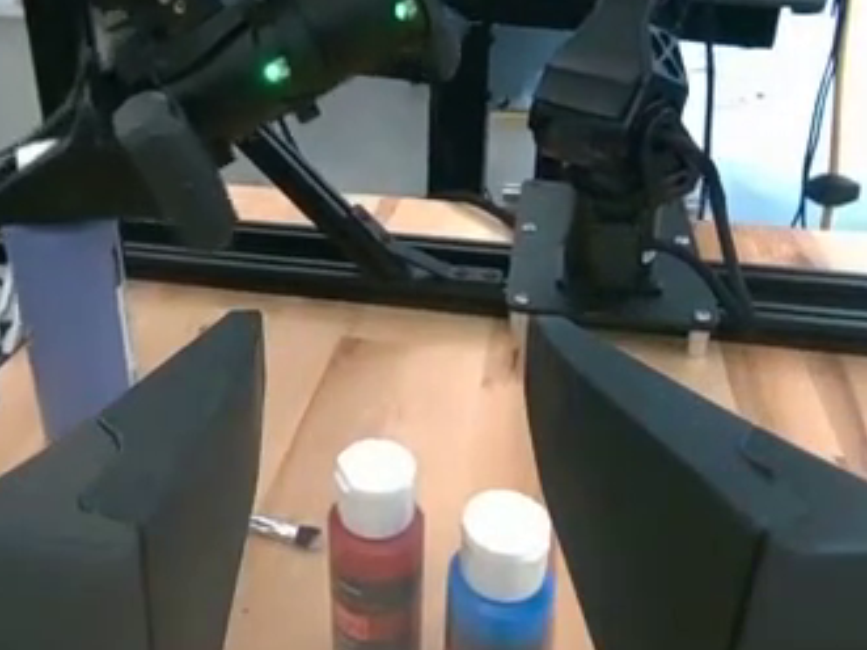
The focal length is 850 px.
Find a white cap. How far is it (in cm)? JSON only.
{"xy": [504, 522], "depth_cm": 25.8}
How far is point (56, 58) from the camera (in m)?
0.563
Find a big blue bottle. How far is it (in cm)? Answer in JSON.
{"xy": [498, 635], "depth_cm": 25.6}
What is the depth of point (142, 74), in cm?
33.3
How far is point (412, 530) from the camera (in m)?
0.290
